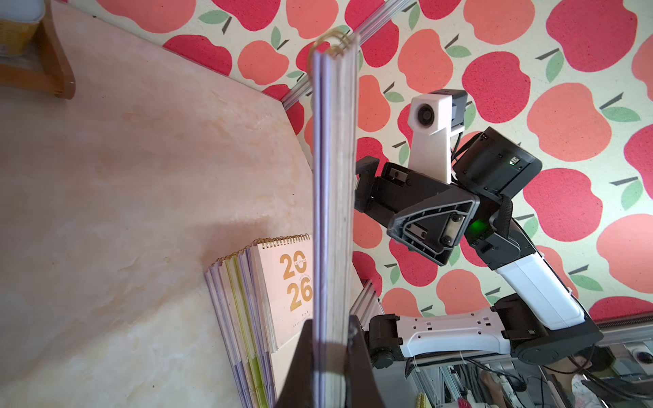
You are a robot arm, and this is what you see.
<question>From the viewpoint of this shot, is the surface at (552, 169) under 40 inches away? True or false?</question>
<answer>True</answer>
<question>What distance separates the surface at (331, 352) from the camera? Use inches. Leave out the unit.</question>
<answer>2.7</answer>
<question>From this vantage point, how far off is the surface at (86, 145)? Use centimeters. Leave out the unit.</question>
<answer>30.1</answer>
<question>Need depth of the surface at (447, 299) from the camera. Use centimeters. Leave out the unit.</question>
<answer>74.4</answer>
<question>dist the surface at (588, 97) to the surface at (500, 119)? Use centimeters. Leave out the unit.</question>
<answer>17.4</answer>
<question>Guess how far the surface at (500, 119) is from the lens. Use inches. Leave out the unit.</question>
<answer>25.1</answer>
